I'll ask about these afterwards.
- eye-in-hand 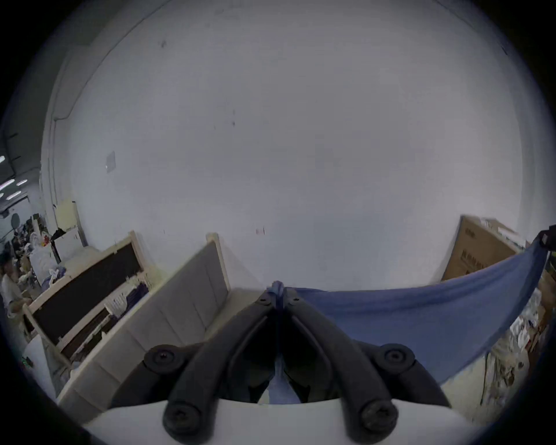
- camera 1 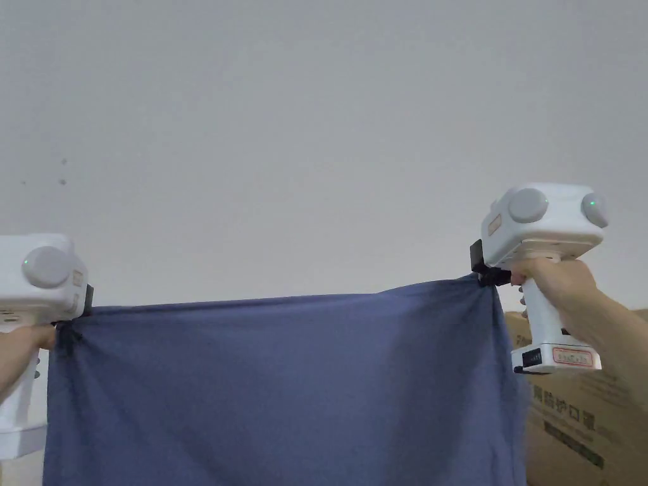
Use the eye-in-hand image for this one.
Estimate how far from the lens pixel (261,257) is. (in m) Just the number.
0.898
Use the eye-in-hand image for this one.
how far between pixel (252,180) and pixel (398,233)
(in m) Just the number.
0.796
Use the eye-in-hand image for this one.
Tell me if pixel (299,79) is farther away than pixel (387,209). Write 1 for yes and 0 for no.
0
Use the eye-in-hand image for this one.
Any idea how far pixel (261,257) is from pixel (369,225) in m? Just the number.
0.594
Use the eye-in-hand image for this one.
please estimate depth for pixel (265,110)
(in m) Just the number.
0.628
